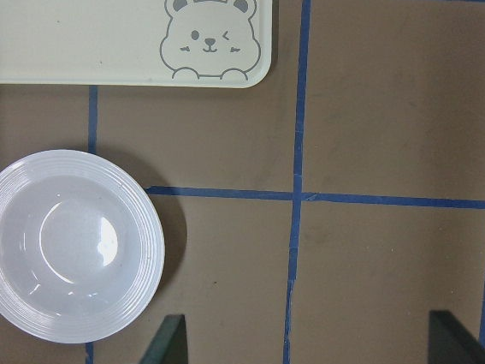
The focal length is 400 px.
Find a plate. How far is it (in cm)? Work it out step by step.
Location: (82, 235)
Opposite edges: (82, 152), (82, 342)
Size in pixels = 342 − 152 = 190 px
Physical size ≈ 22.1 cm
Depth = focal length × physical size / size in pixels = 400 × 22.1 / 190 = 46.5 cm
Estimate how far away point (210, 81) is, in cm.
46.3
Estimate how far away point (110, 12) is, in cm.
45.7
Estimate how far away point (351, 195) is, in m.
0.475
